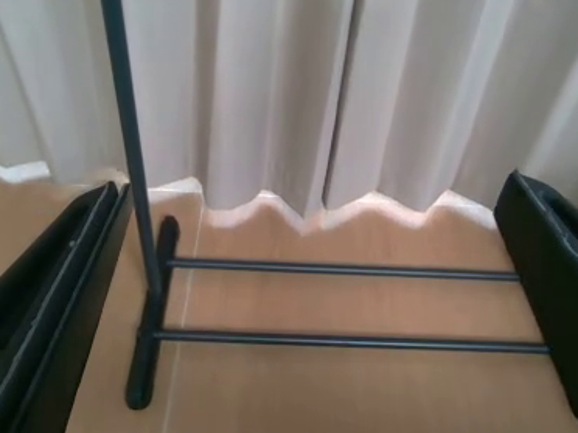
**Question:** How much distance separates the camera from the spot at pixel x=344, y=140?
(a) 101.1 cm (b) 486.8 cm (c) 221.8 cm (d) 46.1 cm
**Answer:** a

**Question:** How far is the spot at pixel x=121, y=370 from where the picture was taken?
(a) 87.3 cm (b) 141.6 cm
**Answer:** a

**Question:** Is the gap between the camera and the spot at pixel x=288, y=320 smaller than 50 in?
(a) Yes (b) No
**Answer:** a

